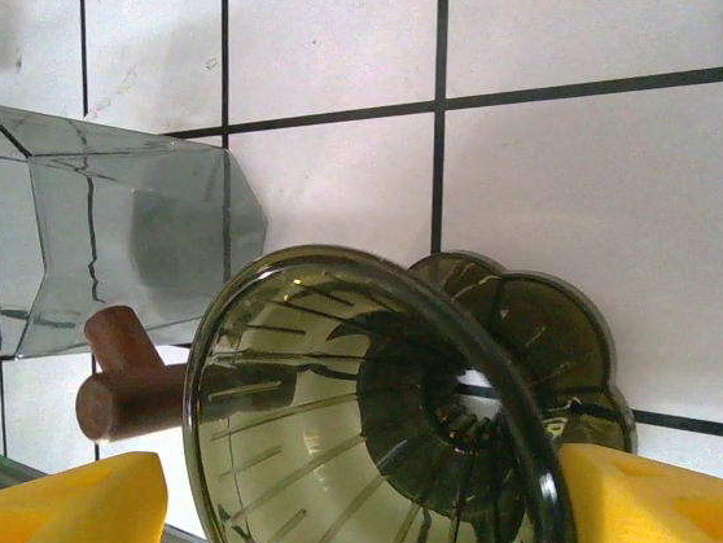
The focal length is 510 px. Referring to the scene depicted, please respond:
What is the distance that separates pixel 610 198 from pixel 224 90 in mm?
164

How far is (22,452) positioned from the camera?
32.3cm

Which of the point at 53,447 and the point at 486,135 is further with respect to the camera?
the point at 53,447

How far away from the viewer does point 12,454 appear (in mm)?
328

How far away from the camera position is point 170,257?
0.584 feet

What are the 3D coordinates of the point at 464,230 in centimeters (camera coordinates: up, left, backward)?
(1.4, -3.6, -18.0)

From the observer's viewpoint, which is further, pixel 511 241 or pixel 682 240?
pixel 511 241

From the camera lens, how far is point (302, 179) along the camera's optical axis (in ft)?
0.690

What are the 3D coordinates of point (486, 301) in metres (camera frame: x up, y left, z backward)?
(-0.010, -0.040, -0.165)

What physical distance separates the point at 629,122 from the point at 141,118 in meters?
0.215

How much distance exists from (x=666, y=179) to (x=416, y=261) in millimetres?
82

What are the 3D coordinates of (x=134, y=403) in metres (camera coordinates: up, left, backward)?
(-0.036, 0.062, -0.136)

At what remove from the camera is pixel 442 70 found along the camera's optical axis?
18.1cm

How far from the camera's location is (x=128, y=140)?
0.592ft

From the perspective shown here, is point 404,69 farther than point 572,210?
Yes

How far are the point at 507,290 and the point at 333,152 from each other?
0.087 m

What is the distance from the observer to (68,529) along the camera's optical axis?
0.063 metres

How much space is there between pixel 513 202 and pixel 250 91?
12.2 cm

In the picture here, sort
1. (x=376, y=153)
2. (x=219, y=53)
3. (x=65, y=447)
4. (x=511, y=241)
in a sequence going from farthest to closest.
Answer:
(x=65, y=447) > (x=219, y=53) > (x=376, y=153) > (x=511, y=241)

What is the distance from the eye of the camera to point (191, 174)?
0.195 m

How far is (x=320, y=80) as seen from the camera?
20.4cm

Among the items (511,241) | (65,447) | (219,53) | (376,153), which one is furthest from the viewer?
(65,447)

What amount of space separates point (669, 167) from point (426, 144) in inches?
2.98
